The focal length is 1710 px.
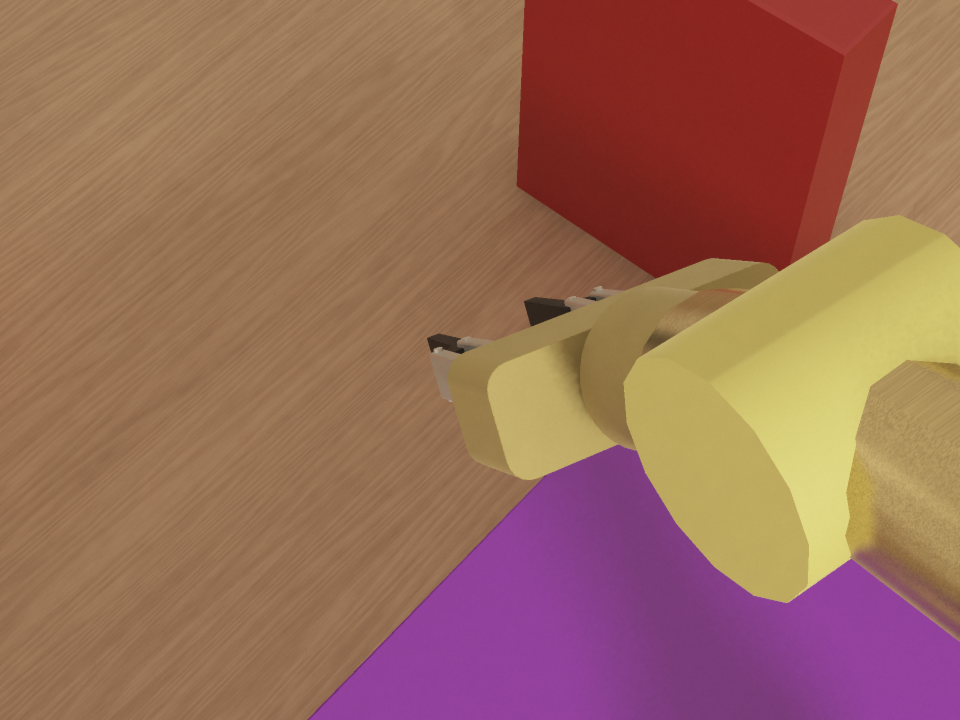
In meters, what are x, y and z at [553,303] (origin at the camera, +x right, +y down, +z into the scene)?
(0.036, -0.028, 0.844)

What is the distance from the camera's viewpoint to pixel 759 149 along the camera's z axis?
1.859 meters

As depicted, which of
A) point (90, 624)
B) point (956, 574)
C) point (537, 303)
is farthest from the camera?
point (90, 624)

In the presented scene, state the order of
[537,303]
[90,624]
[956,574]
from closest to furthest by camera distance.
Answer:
[956,574] < [537,303] < [90,624]

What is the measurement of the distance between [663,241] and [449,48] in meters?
0.493

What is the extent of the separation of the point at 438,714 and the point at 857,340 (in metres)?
0.656

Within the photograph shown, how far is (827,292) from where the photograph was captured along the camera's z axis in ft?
1.886

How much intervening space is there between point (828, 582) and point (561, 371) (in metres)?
0.574

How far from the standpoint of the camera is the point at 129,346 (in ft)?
6.894

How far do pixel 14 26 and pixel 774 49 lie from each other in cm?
117.8

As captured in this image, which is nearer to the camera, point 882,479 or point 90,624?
point 882,479

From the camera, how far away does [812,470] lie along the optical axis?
543mm

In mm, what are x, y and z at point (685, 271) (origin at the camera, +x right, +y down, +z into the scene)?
(91, -39, 756)

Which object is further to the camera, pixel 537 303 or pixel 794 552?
pixel 537 303

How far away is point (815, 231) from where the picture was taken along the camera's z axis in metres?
1.962

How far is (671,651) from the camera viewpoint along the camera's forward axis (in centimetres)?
117.7

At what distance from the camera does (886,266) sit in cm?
57.9

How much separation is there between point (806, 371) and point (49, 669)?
57.72 inches

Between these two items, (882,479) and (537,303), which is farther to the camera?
(537,303)

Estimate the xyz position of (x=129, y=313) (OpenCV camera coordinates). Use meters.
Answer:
(-0.438, -0.058, 2.129)

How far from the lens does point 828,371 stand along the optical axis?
554 millimetres

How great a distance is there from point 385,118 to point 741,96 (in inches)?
25.32

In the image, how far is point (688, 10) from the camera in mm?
1790
